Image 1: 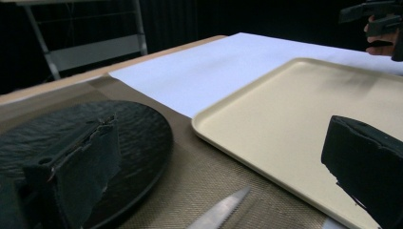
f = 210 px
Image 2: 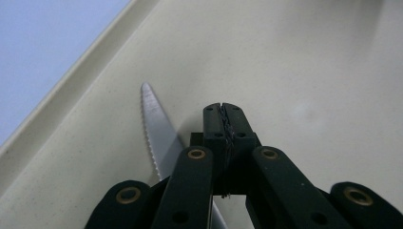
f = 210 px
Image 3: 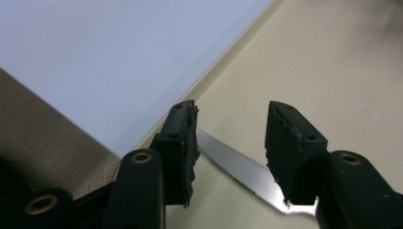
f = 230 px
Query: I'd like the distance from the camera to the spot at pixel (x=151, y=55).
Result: Around 218 mm
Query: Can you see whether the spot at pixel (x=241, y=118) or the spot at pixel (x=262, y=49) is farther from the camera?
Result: The spot at pixel (x=262, y=49)
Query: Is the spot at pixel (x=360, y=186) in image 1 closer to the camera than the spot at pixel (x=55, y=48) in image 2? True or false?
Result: True
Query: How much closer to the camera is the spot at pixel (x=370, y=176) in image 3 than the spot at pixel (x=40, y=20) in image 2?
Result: 77 mm
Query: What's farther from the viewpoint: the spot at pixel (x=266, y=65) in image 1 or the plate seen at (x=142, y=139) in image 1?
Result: The spot at pixel (x=266, y=65) in image 1
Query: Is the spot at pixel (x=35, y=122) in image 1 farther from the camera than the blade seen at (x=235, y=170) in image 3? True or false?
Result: True
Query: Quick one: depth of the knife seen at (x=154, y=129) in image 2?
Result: Around 114 mm
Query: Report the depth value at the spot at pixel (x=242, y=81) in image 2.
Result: Around 132 mm
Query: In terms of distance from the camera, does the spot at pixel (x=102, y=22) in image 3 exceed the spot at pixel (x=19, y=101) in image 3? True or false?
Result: True
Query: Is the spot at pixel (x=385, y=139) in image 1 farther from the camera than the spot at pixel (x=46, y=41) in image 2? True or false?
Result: False
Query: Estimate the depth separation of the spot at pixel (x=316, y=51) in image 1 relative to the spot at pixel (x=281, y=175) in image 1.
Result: Around 370 mm
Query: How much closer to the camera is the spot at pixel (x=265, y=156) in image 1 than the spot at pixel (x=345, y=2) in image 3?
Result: 43 mm
